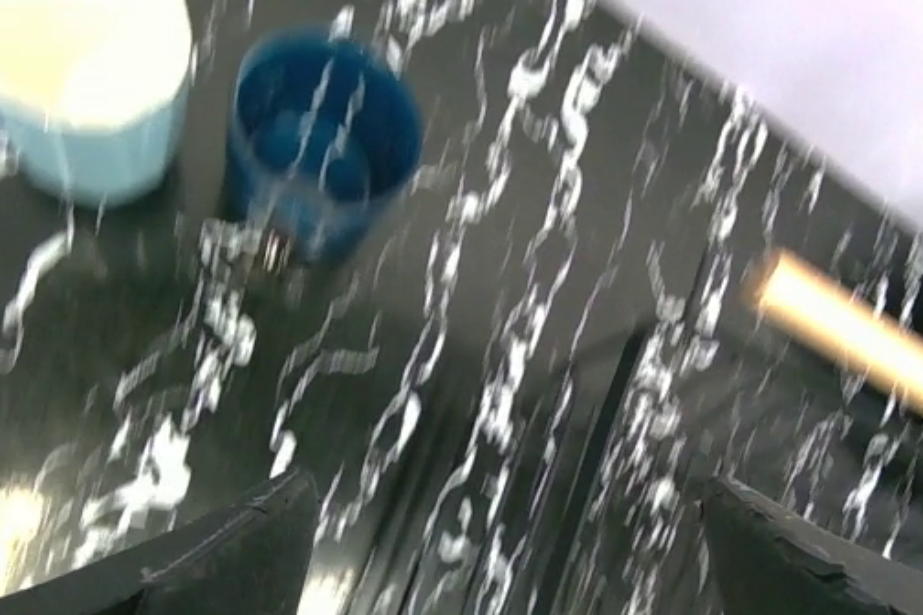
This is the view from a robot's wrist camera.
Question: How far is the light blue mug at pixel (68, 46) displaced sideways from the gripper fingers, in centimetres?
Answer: Left: 16.4 centimetres

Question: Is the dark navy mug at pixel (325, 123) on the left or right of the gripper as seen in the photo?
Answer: Left

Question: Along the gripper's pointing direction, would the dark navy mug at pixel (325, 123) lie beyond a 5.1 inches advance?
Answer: Yes

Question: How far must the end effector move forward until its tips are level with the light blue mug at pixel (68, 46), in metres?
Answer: 0.181 metres

